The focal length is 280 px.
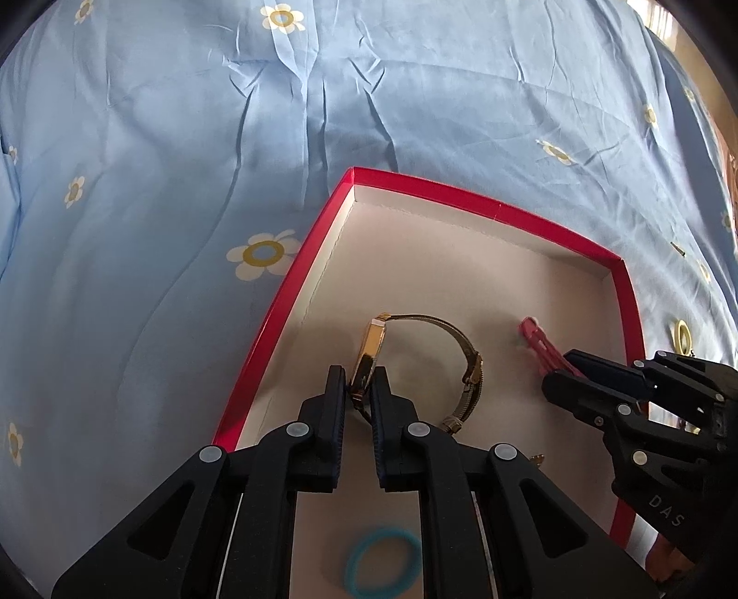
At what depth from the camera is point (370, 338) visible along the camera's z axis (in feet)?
0.375

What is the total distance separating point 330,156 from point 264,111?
97 millimetres

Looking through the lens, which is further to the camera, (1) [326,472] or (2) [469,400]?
(2) [469,400]

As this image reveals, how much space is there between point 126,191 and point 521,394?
14.69 inches

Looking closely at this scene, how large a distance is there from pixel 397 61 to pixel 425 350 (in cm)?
29.9

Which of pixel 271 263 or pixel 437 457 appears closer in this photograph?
pixel 437 457

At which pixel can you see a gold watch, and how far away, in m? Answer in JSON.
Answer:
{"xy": [443, 346], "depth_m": 0.135}

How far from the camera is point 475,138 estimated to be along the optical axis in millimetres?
214

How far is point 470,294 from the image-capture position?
0.150 m

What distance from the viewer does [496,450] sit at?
66 mm

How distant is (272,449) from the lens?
0.226ft

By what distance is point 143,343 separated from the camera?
0.121m

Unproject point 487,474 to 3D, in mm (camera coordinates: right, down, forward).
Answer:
(37, 48, 63)

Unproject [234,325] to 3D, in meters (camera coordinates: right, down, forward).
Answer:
(-0.061, 0.012, 0.134)

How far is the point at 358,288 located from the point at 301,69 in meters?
0.242

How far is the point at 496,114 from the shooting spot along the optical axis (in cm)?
23.3

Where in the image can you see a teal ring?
(383, 565)

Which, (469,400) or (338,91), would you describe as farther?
(338,91)

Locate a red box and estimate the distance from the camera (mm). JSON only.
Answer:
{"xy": [503, 210], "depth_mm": 155}

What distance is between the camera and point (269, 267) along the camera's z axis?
158 mm
